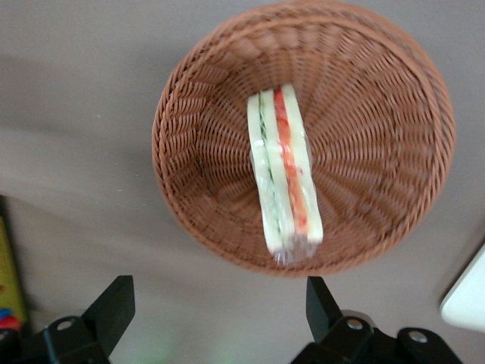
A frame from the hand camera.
Q: I need to know which of the round reddish-brown basket located at (181, 190) and the cream tray located at (466, 303) is farther from the camera.
A: cream tray
Q: Camera-to-sandwich located at (284, 178) range? (Unit: centimetres) Round it. Leave out the unit.
A: 26
Q: Which has the larger distance to the camera, the spot at pixel (262, 296) or the spot at pixel (109, 20)?
A: spot at pixel (262, 296)
Q: Is the separation between the spot at pixel (238, 325) and the camera under 30 cm? Write 1 for yes and 0 for no.
A: 0
Q: Looking at this photo, is the spot at pixel (438, 163) or the spot at pixel (451, 220) farther from where the picture was taken?
A: spot at pixel (451, 220)
Q: How far back from the spot at pixel (436, 41) is the spot at pixel (245, 219) along the optical axis? (Unit: centimetres) Round it. Leave out the unit.
A: 10
